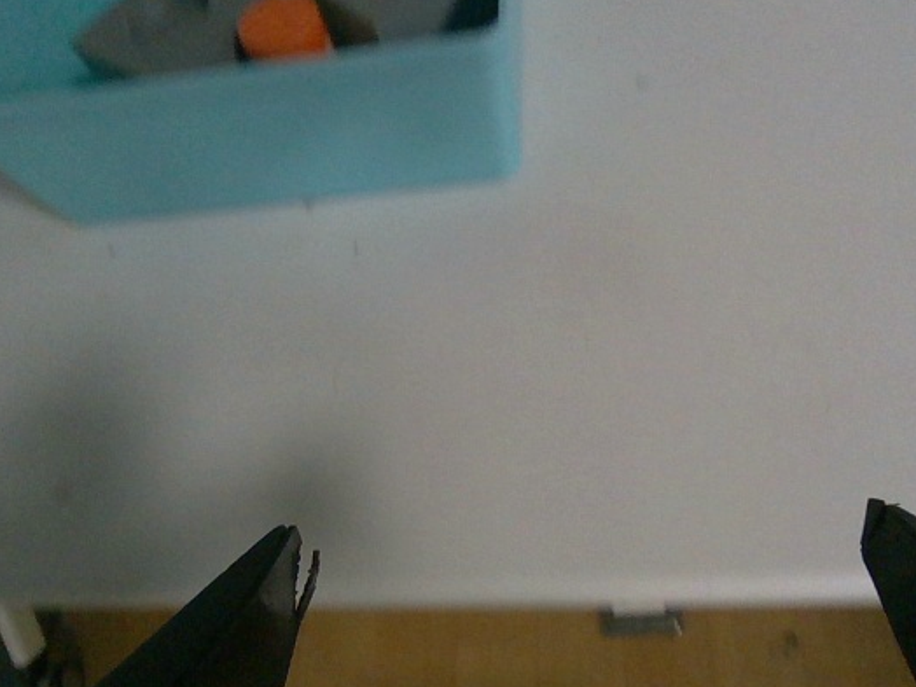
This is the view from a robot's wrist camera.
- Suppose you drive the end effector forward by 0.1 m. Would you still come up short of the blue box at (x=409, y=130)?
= Yes.
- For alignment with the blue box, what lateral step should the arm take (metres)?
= left by 0.055
